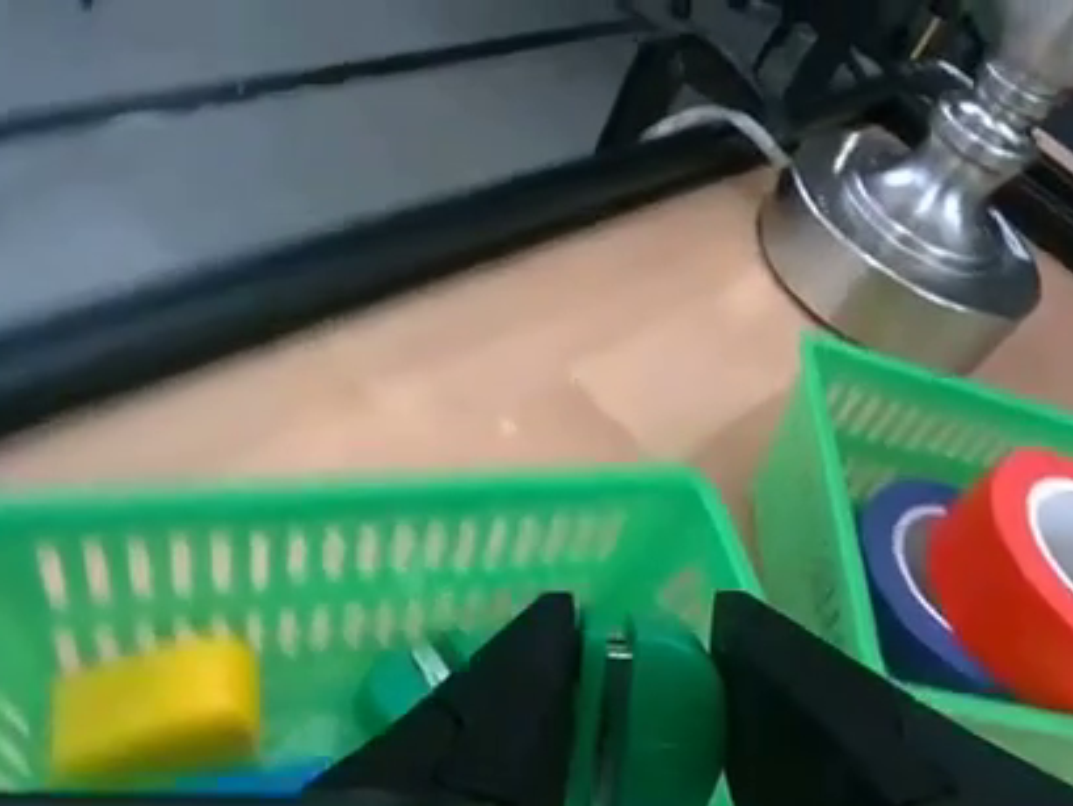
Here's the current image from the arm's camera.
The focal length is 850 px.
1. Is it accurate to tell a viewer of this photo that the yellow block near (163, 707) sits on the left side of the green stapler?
yes
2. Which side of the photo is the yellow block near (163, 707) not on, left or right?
right
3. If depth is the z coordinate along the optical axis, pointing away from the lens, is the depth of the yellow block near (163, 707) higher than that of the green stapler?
yes
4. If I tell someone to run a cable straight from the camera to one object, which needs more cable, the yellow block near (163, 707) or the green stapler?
the yellow block
